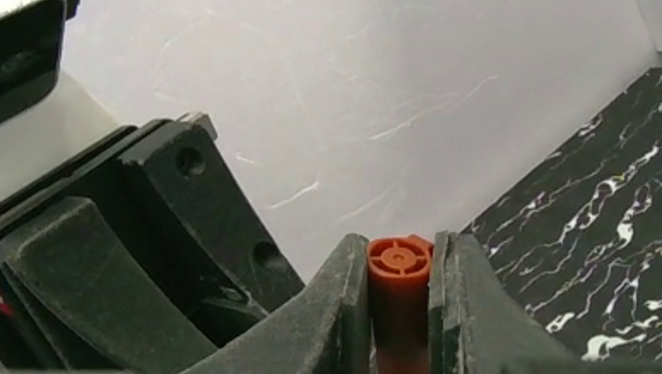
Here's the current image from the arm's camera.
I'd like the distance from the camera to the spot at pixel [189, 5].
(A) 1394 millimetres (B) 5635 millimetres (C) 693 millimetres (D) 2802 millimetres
(C) 693 millimetres
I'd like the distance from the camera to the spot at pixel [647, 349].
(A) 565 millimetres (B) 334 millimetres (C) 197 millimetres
(A) 565 millimetres
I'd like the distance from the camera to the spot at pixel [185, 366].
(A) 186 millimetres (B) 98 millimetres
(A) 186 millimetres
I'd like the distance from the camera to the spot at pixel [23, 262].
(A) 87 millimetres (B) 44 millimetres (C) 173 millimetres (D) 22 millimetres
(C) 173 millimetres
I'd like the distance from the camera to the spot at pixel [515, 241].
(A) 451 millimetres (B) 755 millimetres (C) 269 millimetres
(B) 755 millimetres
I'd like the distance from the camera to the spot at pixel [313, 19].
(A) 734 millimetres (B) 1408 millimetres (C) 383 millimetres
(A) 734 millimetres
